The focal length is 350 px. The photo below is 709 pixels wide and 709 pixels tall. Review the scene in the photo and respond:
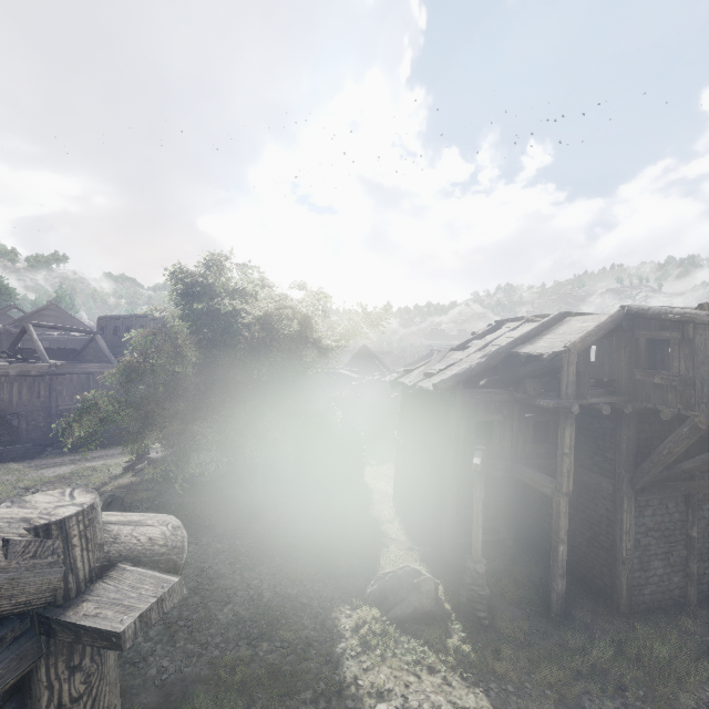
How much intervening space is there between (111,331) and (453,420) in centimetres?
3630

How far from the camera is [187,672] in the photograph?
8.20 meters

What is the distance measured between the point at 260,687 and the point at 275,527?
7.15 meters

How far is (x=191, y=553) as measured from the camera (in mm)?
12750

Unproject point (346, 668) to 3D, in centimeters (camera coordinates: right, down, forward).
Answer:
(-20, 762, 860)

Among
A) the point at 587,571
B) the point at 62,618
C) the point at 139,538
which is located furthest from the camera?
the point at 587,571

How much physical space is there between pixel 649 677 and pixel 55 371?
34672 millimetres

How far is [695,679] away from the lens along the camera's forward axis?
29.1 ft

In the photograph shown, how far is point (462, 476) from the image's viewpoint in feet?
41.6

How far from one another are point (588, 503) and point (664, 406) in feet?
14.6

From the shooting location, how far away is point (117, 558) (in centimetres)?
244

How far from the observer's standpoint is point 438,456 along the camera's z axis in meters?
14.0

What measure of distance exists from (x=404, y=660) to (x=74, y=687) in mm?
9467

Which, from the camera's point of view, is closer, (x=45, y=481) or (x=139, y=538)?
(x=139, y=538)

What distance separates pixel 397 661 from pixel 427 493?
22.2 ft

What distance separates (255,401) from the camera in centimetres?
1315

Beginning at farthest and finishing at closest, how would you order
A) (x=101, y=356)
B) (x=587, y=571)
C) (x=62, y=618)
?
1. (x=101, y=356)
2. (x=587, y=571)
3. (x=62, y=618)

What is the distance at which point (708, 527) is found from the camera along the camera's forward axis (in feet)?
39.4

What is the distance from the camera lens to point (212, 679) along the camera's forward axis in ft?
26.5

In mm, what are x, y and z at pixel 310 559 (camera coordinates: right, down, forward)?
(-1593, 7482, 12906)

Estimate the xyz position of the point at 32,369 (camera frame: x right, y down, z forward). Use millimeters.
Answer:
(-22596, 1050, 24891)

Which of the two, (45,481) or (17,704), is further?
(45,481)

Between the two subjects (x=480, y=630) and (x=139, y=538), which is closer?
(x=139, y=538)
